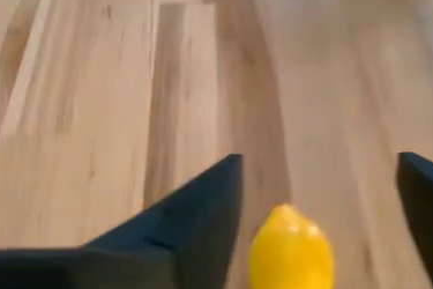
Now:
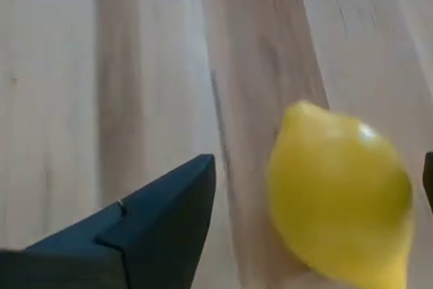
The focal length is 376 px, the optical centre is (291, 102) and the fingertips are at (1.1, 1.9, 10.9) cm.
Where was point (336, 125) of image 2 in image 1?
[296, 224]
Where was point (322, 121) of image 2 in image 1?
[289, 221]
